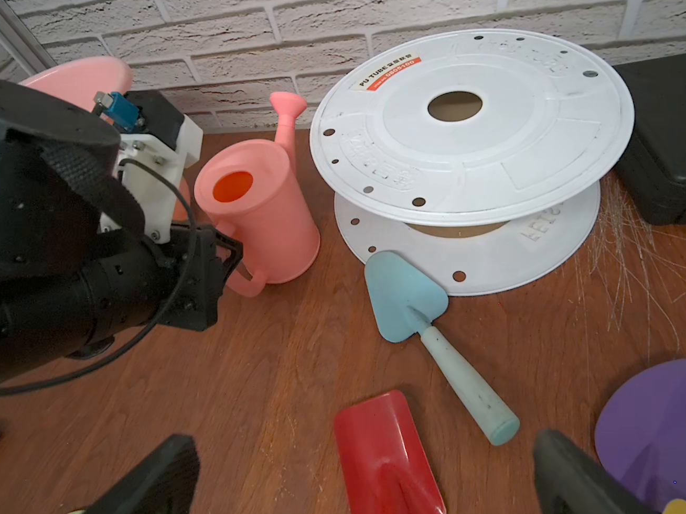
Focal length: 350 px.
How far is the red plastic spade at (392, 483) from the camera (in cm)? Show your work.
Physical size ~ 6.7 cm
Edges: (347, 493), (433, 476)
Apparent size = sqrt((433 - 347)**2 + (493 - 476)**2) = 88 px
Distance from the camera = focal length * physical size / apparent size = 350 * 6.7 / 88 = 26.6 cm
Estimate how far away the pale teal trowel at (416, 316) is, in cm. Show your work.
Physical size ~ 17.4 cm
Edges: (365, 266), (503, 401)
Apparent size = sqrt((503 - 365)**2 + (401 - 266)**2) = 193 px
Distance from the camera = focal length * physical size / apparent size = 350 * 17.4 / 193 = 31.6 cm
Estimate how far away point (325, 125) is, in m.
0.39
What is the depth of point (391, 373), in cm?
32.4
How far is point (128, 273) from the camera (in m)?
0.22
